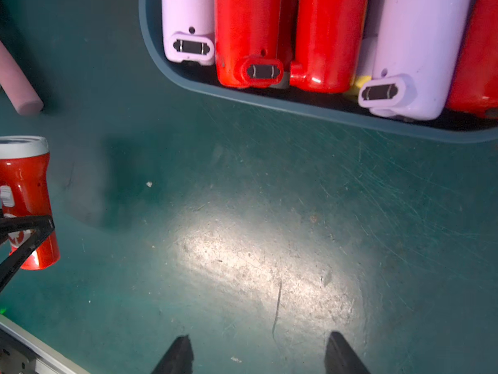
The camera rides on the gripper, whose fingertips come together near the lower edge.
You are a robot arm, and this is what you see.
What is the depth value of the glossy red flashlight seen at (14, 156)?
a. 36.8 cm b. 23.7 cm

b.

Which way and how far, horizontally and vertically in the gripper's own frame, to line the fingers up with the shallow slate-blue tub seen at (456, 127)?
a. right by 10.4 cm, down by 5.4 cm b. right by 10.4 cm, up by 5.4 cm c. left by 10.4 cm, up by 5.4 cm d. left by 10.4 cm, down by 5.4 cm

b.

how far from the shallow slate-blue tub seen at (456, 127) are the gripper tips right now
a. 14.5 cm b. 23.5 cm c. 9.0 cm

a.

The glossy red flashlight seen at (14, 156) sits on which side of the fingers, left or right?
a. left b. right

a.

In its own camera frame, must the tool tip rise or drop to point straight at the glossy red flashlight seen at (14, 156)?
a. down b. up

b.

